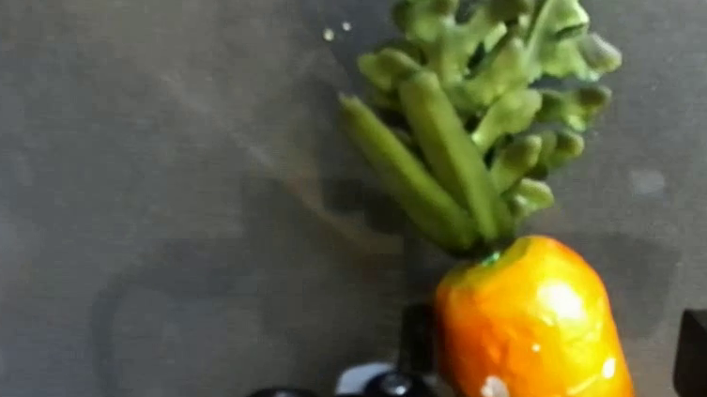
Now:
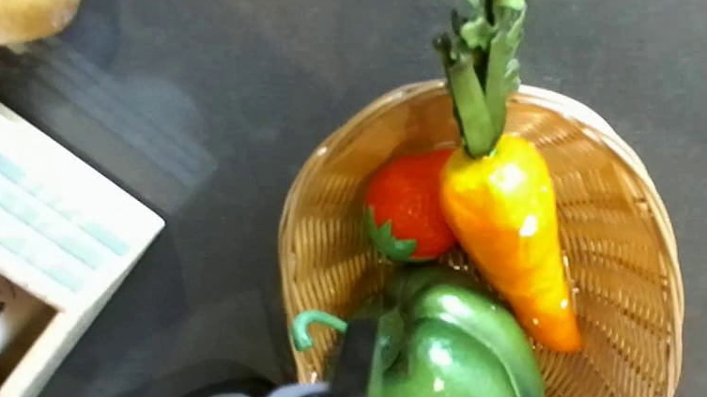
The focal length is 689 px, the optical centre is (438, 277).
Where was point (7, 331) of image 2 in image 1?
out of view
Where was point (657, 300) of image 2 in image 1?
out of view
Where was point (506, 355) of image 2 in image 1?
out of view
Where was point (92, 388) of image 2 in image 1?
out of view
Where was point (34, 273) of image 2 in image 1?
out of view
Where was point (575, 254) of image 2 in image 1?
out of view
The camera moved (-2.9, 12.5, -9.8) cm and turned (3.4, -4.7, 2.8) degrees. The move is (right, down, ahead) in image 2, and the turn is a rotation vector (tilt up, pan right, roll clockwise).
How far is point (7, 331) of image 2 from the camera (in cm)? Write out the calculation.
Match in image 1: out of view, so can't triangulate
Depth by eye ≈ 27.3 cm
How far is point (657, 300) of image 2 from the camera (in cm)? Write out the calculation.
Match in image 1: out of view, so can't triangulate
Depth by eye ≈ 28.8 cm
